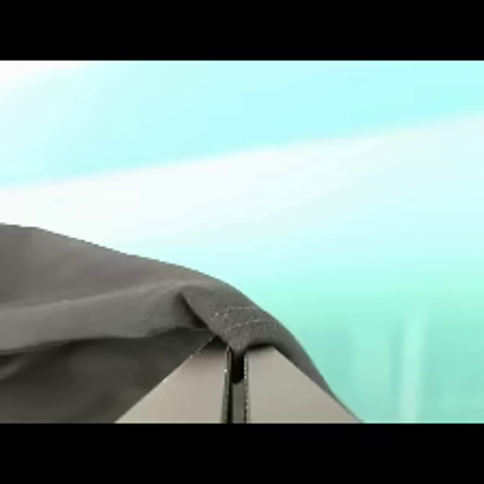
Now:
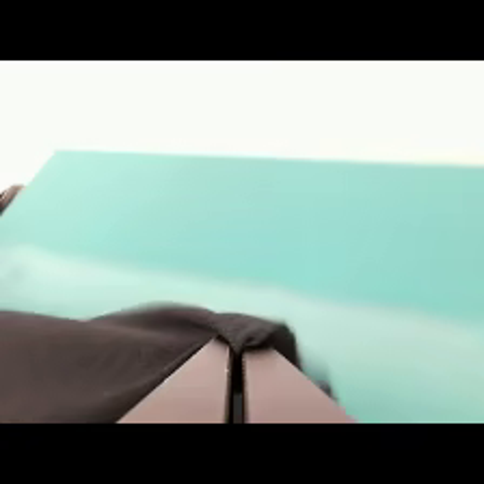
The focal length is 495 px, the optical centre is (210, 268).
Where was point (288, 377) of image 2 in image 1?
on the gripper
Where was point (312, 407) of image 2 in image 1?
on the gripper
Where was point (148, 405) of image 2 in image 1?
on the gripper
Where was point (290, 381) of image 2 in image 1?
on the gripper
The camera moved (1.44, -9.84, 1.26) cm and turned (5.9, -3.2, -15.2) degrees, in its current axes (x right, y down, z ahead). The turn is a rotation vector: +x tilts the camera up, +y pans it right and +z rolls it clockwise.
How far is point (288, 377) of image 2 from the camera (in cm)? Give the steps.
In image 1: it moves with the camera, so can't triangulate
Depth ≈ 13.3 cm
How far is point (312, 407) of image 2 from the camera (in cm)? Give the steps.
In image 1: it moves with the camera, so can't triangulate
Depth ≈ 11.2 cm
